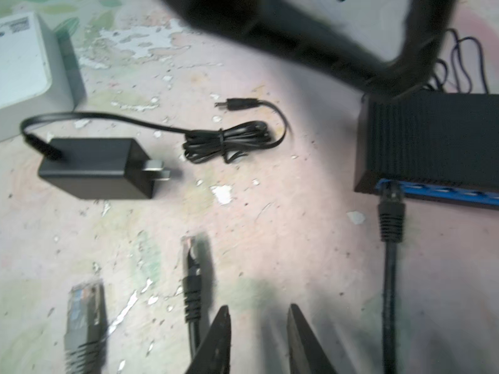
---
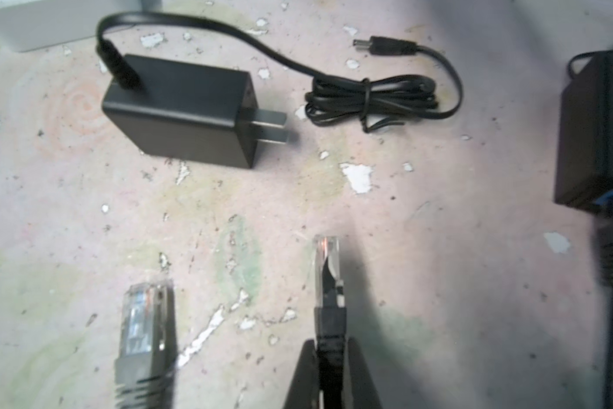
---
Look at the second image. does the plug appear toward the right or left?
left
